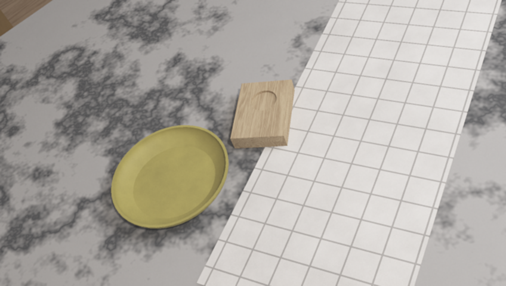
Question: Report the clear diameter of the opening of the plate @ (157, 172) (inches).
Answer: 6

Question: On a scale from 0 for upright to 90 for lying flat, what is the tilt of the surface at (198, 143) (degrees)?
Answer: 63

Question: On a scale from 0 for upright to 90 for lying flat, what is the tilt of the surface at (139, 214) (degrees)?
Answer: 64

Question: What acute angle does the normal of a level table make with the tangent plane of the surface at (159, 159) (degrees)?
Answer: 90

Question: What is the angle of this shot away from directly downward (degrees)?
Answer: 41

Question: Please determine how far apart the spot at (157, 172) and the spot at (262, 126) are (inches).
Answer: 6

